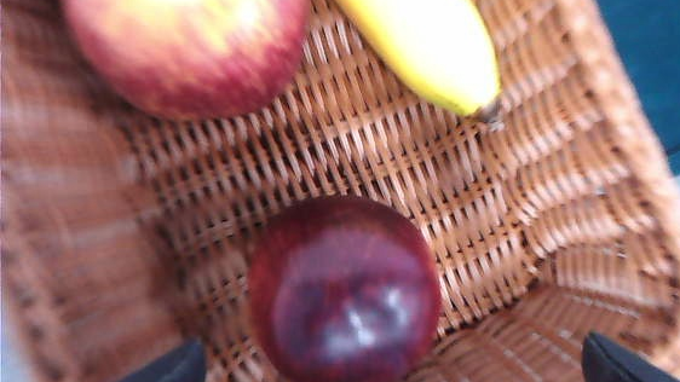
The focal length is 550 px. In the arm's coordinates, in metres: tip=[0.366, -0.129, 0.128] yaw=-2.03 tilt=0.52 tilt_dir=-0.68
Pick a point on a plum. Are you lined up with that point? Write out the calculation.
Plum: at (345, 290)
Going straight down, the gripper lands at: (386, 341)
Offset right in the picture ≈ -0.012 m
Offset up in the picture ≈ 0.014 m
Picture right, in the arm's axes = (cos(yaw), sin(yaw)) = (cos(-2.03), sin(-2.03)) = (-0.443, -0.896)
Picture up, in the arm's axes = (-sin(yaw), cos(yaw)) = (0.896, -0.443)
Move = offset right × picture right + offset up × picture up = -0.012 × (-0.443, -0.896) + 0.014 × (0.896, -0.443) = (0.018, 0.005) m
New position = tip + move = (0.366, -0.129) + (0.018, 0.005) = (0.384, -0.124) m
Distance to move = √(0.018² + 0.005²) = 0.019 m
Lined up (within 0.02 m)? 0.019 < 0.02, so yes
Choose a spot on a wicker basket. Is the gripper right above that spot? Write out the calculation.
Wicker basket: at (570, 232)
Going straight down, the gripper lands at: (386, 341)
Offset right in the picture ≈ 0.074 m
Offset up in the picture ≈ 0.036 m
Picture right, in the arm's axes = (cos(yaw), sin(yaw)) = (cos(-2.03), sin(-2.03)) = (-0.443, -0.896)
Picture up, in the arm's axes = (-sin(yaw), cos(yaw)) = (0.896, -0.443)
Move = offset right × picture right + offset up × picture up = 0.074 × (-0.443, -0.896) + 0.036 × (0.896, -0.443) = (-0.001, -0.082) m
New position = tip + move = (0.366, -0.129) + (-0.001, -0.082) = (0.365, -0.211) m
Distance to move = √((-0.001)² + (-0.082)²) = 0.082 m
Lined up (within 0.02 m)? 0.082 ≥ 0.02, so no
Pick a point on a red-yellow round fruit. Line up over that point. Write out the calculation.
Red-yellow round fruit: at (182, 19)
Going straight down, the gripper lands at: (386, 341)
Offset right in the picture ≈ -0.056 m
Offset up in the picture ≈ 0.087 m
Picture right, in the arm's axes = (cos(yaw), sin(yaw)) = (cos(-2.03), sin(-2.03)) = (-0.443, -0.896)
Picture up, in the arm's axes = (-sin(yaw), cos(yaw)) = (0.896, -0.443)
Move = offset right × picture right + offset up × picture up = -0.056 × (-0.443, -0.896) + 0.087 × (0.896, -0.443) = (0.103, 0.012) m
New position = tip + move = (0.366, -0.129) + (0.103, 0.012) = (0.469, -0.117) m
Distance to move = √(0.103² + 0.012²) = 0.104 m
Lined up before moving (within 0.02 m)? 0.104 ≥ 0.02, so no
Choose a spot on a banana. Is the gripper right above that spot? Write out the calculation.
Banana: at (407, 12)
Going straight down, the gripper lands at: (386, 341)
Offset right in the picture ≈ 0.009 m
Offset up in the picture ≈ 0.107 m
Picture right, in the arm's axes = (cos(yaw), sin(yaw)) = (cos(-2.03), sin(-2.03)) = (-0.443, -0.896)
Picture up, in the arm's axes = (-sin(yaw), cos(yaw)) = (0.896, -0.443)
Move = offset right × picture right + offset up × picture up = 0.009 × (-0.443, -0.896) + 0.107 × (0.896, -0.443) = (0.092, -0.055) m
New position = tip + move = (0.366, -0.129) + (0.092, -0.055) = (0.458, -0.184) m
Distance to move = √(0.092² + (-0.055)²) = 0.107 m
Lined up (within 0.02 m)? 0.107 ≥ 0.02, so no
